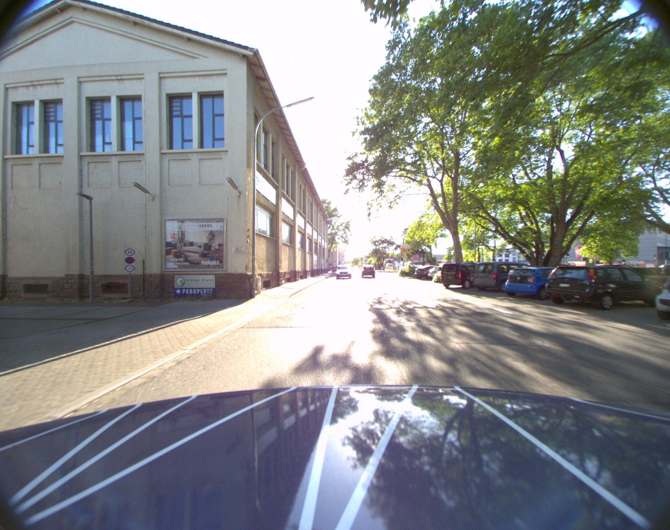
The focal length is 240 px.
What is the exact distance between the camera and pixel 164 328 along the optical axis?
6.49 m

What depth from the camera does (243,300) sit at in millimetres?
10745

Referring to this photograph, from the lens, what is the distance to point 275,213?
613 inches

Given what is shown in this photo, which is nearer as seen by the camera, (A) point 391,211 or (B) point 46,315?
(B) point 46,315

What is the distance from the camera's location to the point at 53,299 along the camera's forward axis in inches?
455

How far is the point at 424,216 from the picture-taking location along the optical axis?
26.8 meters

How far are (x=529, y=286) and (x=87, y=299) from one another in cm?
2081

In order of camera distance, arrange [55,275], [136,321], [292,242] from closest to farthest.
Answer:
[136,321]
[55,275]
[292,242]

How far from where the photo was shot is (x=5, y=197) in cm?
1170

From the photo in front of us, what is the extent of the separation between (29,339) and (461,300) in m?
14.7

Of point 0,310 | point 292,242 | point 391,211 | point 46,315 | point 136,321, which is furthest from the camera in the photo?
point 391,211

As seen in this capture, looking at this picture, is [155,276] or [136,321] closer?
[136,321]

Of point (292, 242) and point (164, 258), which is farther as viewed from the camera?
point (292, 242)

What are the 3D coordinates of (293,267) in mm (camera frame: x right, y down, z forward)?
(-3729, 7, 20318)

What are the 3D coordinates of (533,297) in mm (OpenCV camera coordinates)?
(9803, 1487, 11716)

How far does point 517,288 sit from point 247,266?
12697mm

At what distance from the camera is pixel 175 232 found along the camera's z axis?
1110cm

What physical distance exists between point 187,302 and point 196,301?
1.27 ft

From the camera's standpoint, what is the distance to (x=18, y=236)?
11666mm

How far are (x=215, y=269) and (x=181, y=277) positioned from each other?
1.72 metres

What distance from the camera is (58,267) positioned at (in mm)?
11535

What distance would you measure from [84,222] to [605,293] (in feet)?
72.2

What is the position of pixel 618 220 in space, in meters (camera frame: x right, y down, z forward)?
(31.96, -5.33, 26.63)
